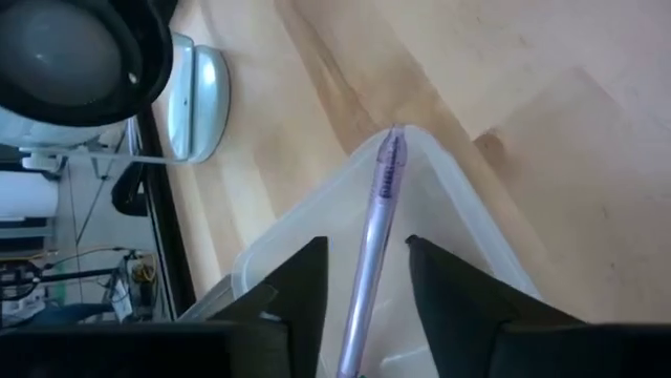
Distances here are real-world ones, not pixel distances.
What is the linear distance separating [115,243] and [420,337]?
11.370ft

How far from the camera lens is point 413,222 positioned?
6.09 inches

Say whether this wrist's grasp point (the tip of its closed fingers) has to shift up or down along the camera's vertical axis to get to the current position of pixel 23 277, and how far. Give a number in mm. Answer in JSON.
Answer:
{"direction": "down", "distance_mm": 569}

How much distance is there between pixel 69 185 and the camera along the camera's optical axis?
389.0 cm

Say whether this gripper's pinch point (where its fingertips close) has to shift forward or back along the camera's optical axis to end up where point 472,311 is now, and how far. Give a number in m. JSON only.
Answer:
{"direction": "back", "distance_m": 0.043}

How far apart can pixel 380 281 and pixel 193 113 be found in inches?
8.97

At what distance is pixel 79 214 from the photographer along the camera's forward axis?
370.1 cm

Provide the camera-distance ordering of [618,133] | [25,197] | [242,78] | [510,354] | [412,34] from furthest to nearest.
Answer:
[25,197], [242,78], [412,34], [618,133], [510,354]

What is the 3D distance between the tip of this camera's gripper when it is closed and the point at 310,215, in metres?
0.081

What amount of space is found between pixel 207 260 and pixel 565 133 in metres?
0.274

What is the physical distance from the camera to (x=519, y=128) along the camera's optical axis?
0.129 metres

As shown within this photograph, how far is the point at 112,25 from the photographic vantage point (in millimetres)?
212

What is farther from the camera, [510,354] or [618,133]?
[618,133]

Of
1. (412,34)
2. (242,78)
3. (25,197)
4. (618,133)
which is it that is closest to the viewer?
(618,133)

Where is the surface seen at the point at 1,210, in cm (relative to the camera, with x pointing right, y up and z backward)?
(-349.0, -18.9, -349.1)

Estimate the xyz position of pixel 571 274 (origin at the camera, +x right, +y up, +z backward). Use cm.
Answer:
(8.1, -2.8, -11.7)

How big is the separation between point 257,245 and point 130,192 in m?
0.243

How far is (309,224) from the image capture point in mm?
189

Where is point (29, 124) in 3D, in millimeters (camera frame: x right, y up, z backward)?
(-157, 34, -171)

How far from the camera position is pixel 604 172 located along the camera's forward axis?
0.365 feet

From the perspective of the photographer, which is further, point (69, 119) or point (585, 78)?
point (69, 119)

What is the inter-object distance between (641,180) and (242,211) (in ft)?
0.746

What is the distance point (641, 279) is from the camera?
105 millimetres

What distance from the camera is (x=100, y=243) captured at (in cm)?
323.2

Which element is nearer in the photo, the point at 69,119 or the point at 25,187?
the point at 69,119

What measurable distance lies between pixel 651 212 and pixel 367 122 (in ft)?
0.390

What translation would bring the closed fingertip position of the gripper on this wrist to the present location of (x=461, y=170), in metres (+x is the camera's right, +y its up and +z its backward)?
(0.042, 0.028, -0.034)
